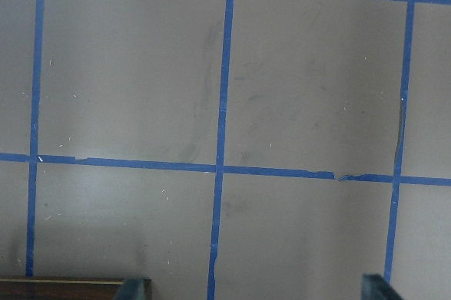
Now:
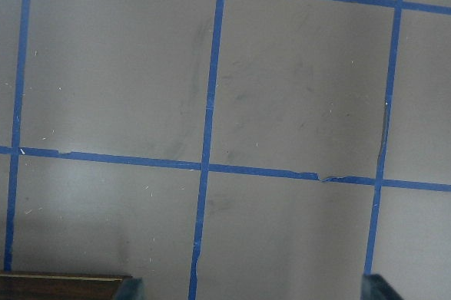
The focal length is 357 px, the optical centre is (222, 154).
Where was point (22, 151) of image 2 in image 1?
[40, 159]
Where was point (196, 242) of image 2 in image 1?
[213, 244]
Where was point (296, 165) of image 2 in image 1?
[311, 164]
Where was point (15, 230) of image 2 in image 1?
[36, 236]
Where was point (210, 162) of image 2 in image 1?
[225, 164]
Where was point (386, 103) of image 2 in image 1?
[401, 99]
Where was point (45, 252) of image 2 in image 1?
[65, 258]
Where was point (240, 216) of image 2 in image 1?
[257, 217]
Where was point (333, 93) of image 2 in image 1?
[346, 90]
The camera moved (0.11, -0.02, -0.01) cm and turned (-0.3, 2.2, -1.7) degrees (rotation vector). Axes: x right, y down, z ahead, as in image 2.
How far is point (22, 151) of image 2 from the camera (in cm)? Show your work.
Match in image 1: (40, 159)
Lens distortion: small
Corrected for the turn = (40, 159) rotated by (0.3, -2.2, 1.7) degrees = (22, 151)
Disparity in x = 22 − 22 = 0 px, too small to triangulate
Depth by eye ≈ 45.6 cm
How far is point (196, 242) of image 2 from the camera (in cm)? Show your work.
Match in image 1: (213, 244)
Lens distortion: small
Corrected for the turn = (213, 244) rotated by (0.3, -2.2, 1.7) degrees = (197, 242)
Disparity in x = 197 − 196 = 1 px, too small to triangulate
Depth by eye ≈ 47.6 cm
